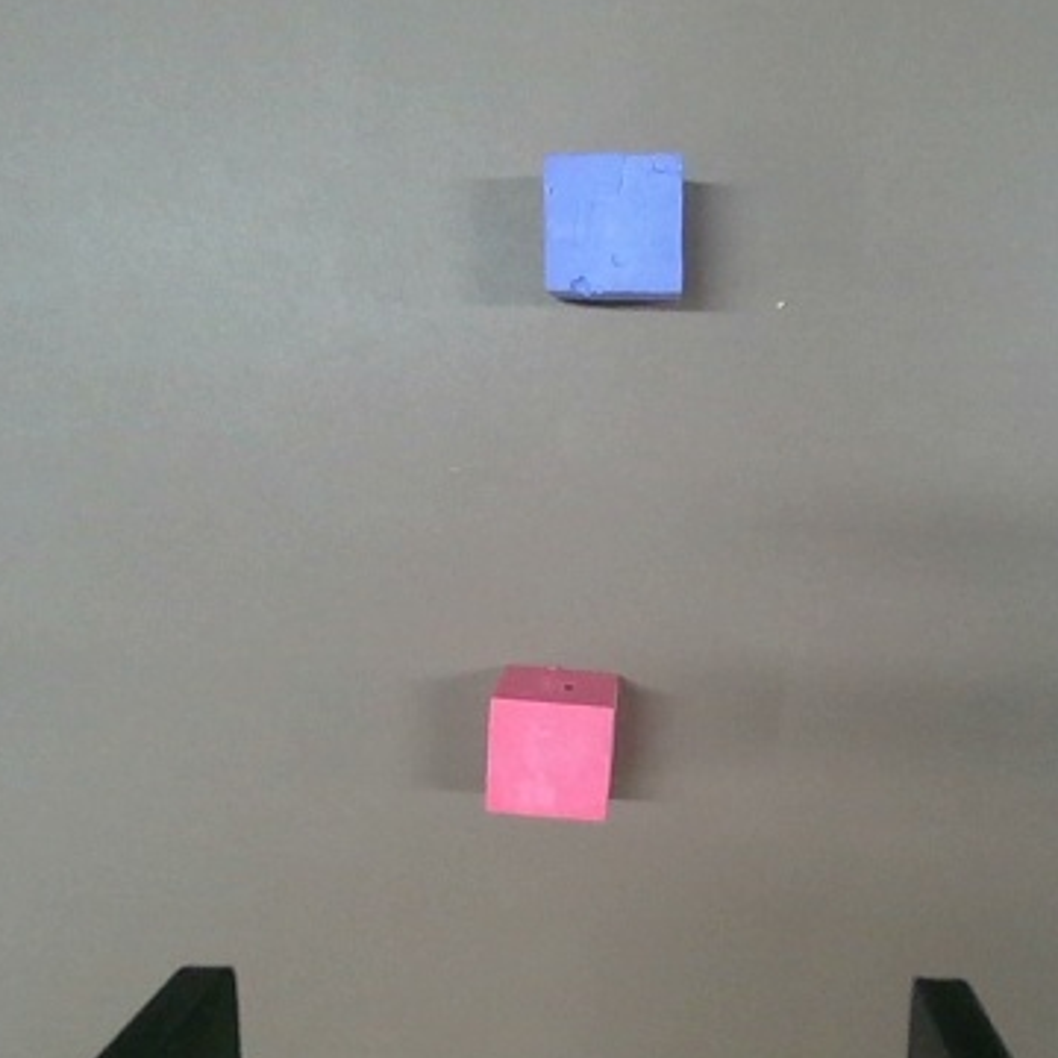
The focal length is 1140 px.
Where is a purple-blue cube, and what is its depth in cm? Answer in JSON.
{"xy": [615, 204], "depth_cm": 49.9}
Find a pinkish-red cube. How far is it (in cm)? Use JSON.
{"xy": [551, 715], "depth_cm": 54.9}
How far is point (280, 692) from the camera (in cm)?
60.8
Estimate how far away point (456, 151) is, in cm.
55.0
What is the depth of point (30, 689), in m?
0.608
